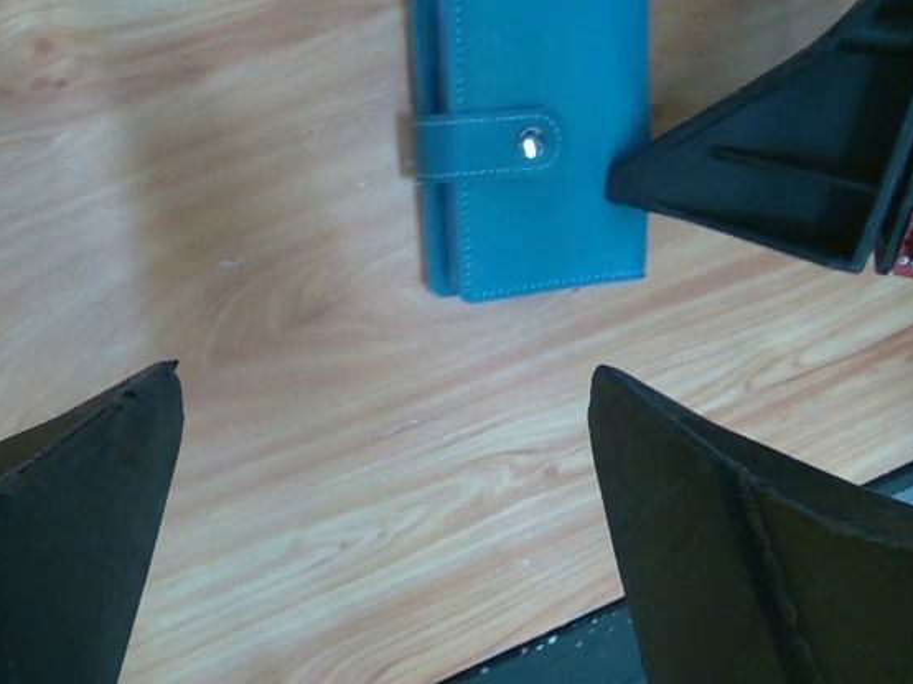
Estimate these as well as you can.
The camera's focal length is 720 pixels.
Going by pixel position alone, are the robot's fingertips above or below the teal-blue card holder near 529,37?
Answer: below
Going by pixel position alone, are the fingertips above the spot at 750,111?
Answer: no
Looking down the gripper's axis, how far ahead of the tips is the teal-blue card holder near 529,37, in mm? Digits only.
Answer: 122
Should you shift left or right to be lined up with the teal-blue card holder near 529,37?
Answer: right
